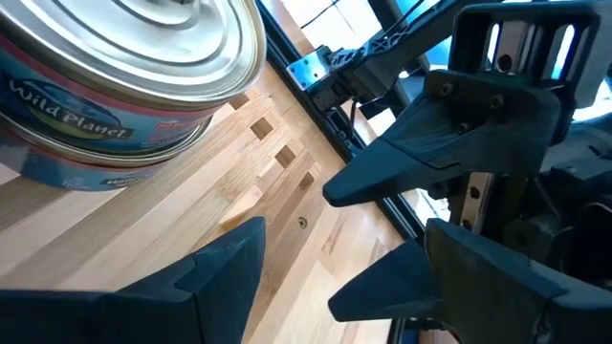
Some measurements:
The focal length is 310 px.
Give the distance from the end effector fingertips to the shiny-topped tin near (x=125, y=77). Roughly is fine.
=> 3 inches
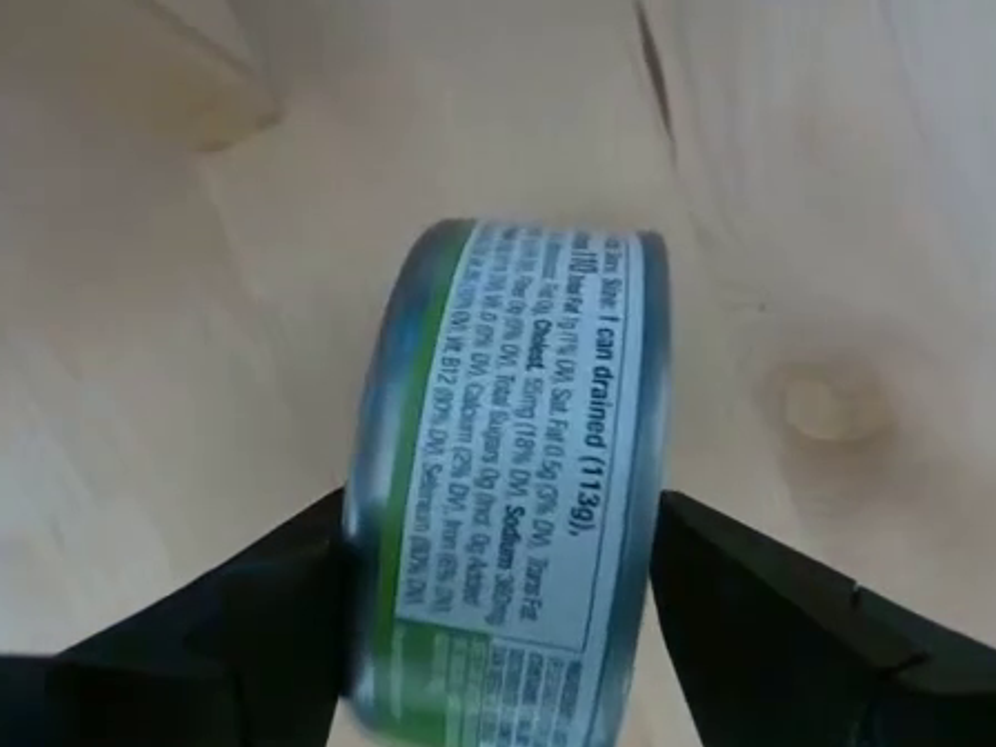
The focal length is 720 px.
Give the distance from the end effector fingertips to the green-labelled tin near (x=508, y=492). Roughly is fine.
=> 1 inch
